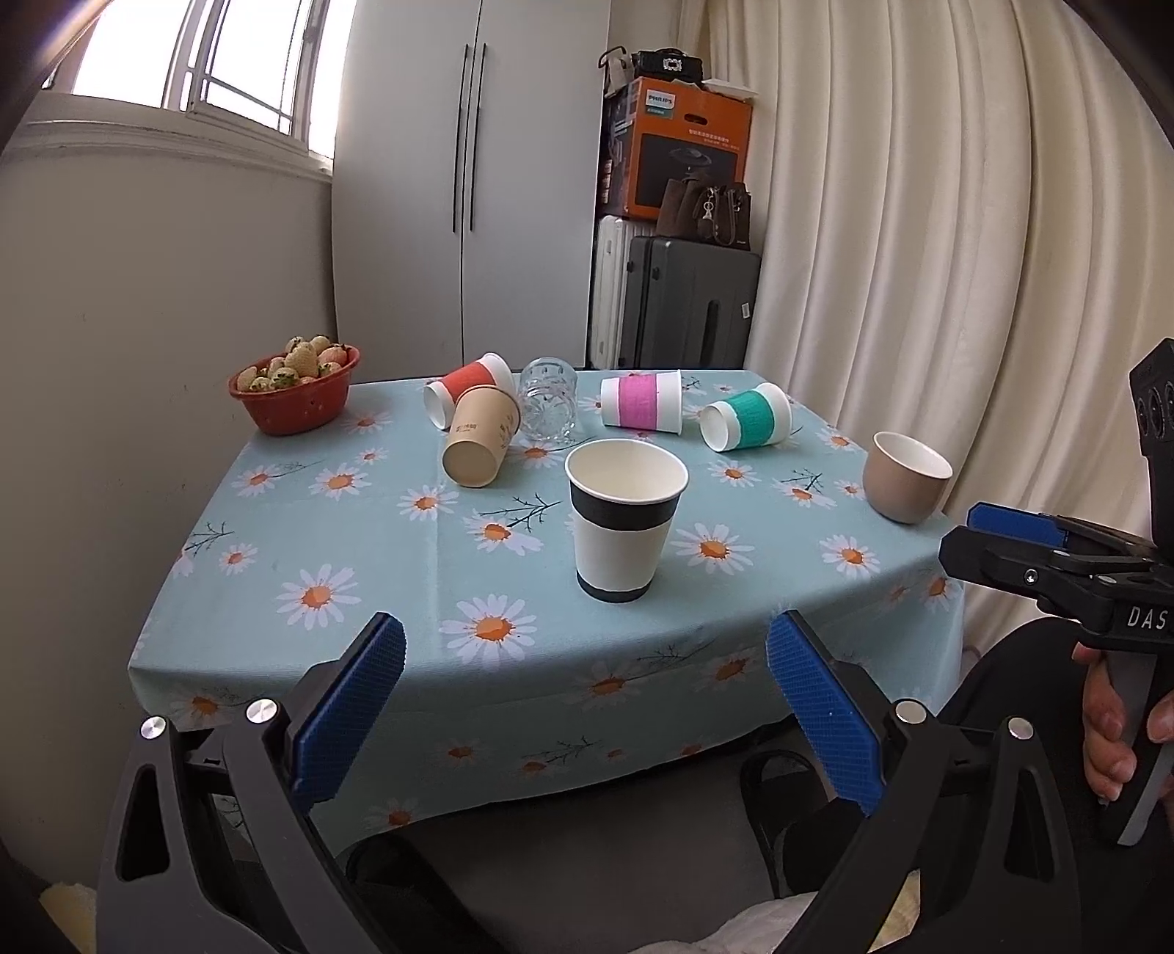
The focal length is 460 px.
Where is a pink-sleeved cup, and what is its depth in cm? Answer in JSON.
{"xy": [641, 401], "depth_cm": 49.6}
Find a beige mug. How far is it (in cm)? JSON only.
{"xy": [905, 478], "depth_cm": 36.5}
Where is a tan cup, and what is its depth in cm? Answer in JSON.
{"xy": [481, 445], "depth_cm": 37.8}
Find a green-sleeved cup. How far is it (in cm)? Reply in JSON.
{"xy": [745, 415], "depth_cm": 47.2}
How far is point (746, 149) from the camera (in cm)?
120.1
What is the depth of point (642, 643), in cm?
27.7
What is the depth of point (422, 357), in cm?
165.6
